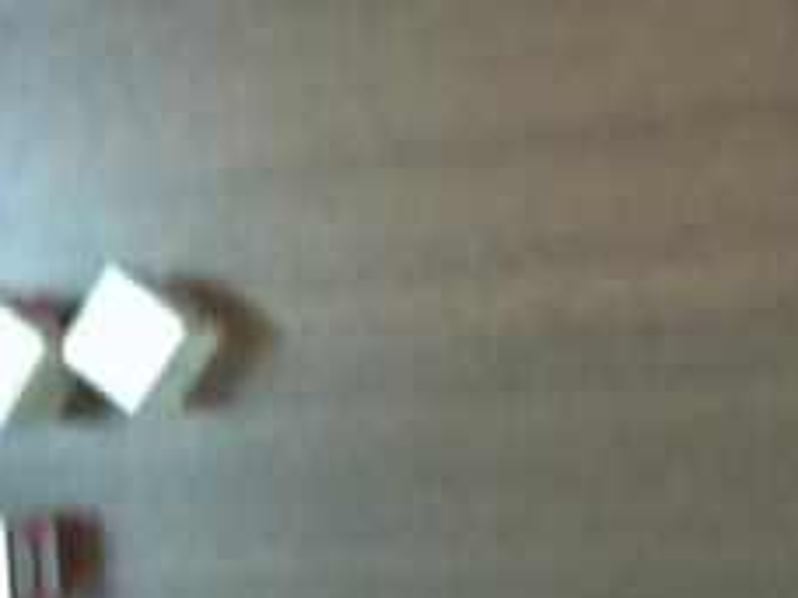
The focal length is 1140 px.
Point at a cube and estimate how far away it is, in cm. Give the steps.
Pixel: (141, 340)
Edges: (79, 308), (195, 386)
Size in the image = √((195 − 79)² + (386 − 308)²) = 140 px
True size ≈ 4.0 cm
Depth = focal length × true size / size in the image = 1140 × 4.0 / 140 = 32.6 cm
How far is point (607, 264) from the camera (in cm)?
32.3
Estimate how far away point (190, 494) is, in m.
0.355
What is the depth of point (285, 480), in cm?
34.8
